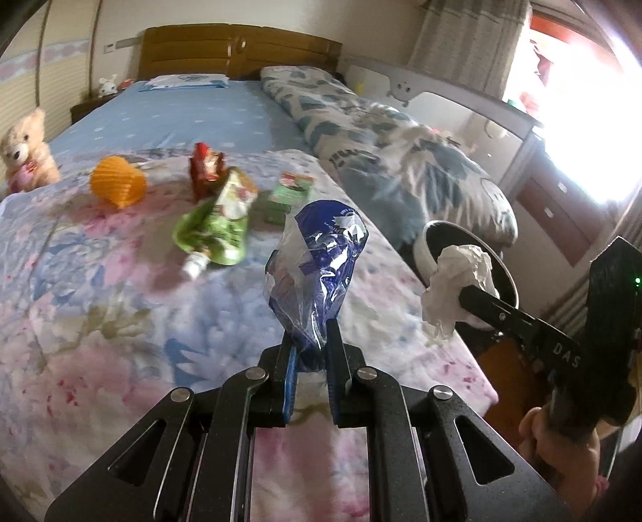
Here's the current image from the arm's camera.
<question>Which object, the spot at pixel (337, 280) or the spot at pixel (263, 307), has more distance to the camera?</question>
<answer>spot at pixel (263, 307)</answer>
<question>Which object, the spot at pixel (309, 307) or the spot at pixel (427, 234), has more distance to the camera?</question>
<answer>spot at pixel (427, 234)</answer>
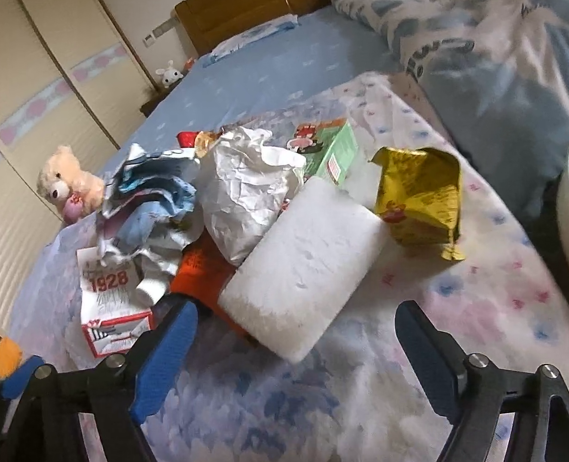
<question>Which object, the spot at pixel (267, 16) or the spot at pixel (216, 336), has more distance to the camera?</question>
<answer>spot at pixel (267, 16)</answer>
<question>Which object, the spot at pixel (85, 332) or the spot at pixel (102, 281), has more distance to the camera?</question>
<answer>spot at pixel (102, 281)</answer>
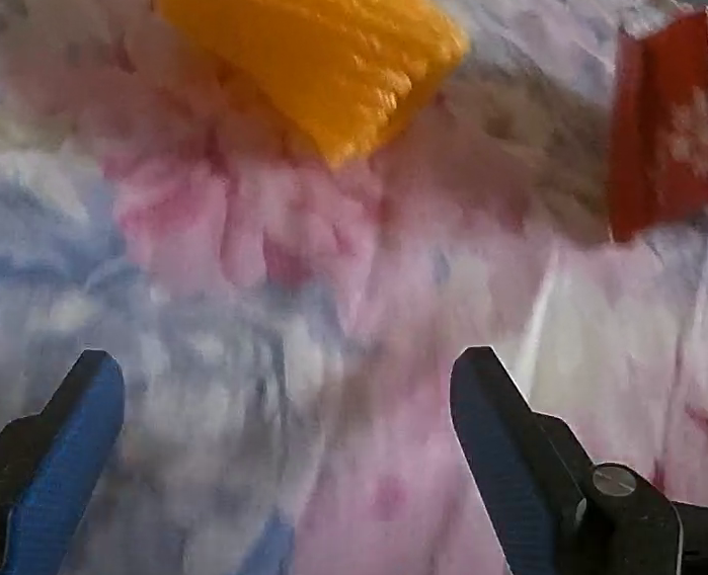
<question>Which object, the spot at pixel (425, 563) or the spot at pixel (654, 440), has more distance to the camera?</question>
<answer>spot at pixel (654, 440)</answer>
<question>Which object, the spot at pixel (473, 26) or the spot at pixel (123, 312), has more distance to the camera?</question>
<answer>spot at pixel (473, 26)</answer>
